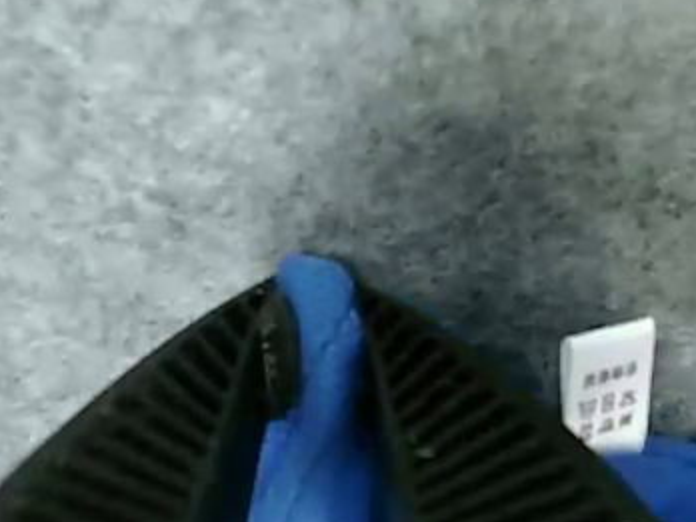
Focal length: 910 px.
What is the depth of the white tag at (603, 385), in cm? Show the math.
Physical span ≈ 1.3 cm
Opposite edges: (561, 385), (651, 385)
Span in the image = 651 - 561 = 90 px
Distance from the camera = focal length * physical span / span in the image = 910 * 1.3 / 90 = 13.1 cm
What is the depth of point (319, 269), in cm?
12.5
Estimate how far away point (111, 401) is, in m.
0.10
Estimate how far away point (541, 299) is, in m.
0.13
